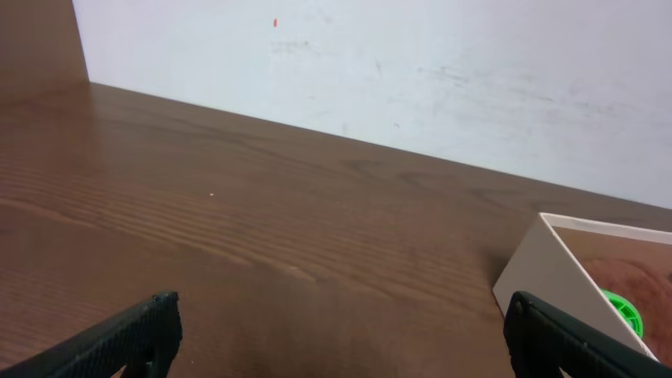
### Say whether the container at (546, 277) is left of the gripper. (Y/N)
N

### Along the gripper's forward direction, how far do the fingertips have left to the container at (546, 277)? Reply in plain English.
The forward distance from the fingertips along the gripper's axis to the container at (546, 277) is 14.5cm.

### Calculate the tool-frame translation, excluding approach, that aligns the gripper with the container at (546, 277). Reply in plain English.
To line the gripper up with the container at (546, 277) in its own frame, it should move 16.9cm to the right and 11.3cm down.

